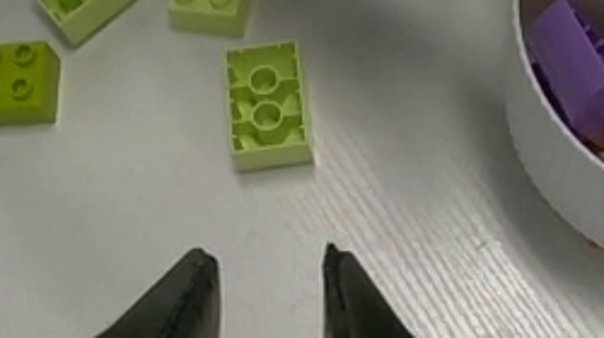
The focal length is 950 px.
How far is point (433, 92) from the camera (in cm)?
40.2
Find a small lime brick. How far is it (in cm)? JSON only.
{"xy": [15, 76], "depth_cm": 40.9}
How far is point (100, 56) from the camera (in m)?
0.43
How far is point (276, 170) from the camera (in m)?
0.40
